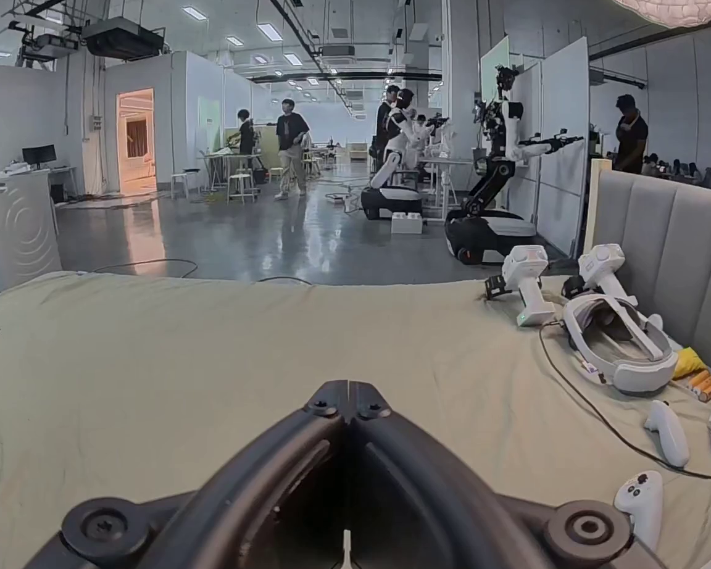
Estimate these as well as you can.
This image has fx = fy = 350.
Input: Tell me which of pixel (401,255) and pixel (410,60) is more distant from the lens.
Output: Pixel (410,60)
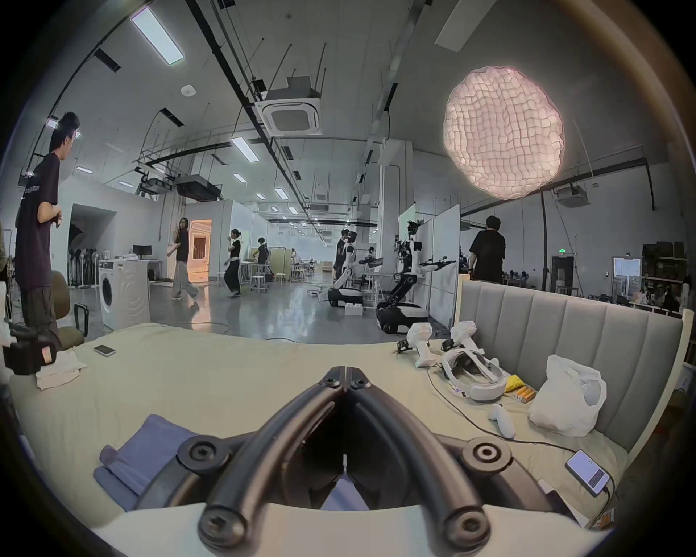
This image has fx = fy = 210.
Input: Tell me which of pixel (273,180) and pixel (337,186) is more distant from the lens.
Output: Pixel (337,186)
